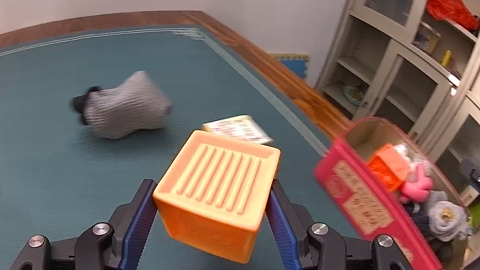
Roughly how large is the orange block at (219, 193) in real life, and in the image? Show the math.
Physical span ≈ 5.2 cm
Opposite edges: (163, 175), (265, 208)
Apparent span = sqrt((265 - 163)^2 + (208 - 175)^2) = 107 px
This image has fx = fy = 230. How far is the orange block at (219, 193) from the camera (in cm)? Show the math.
Distance from the camera = focal length * physical span / apparent span = 230 * 5.2 / 107 = 11.2 cm
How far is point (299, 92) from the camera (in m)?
0.422
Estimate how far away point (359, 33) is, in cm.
129.0
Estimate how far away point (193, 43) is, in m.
0.506
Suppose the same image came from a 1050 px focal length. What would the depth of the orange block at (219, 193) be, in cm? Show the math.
Distance from the camera = focal length * physical span / apparent span = 1050 * 5.2 / 107 = 51.0 cm
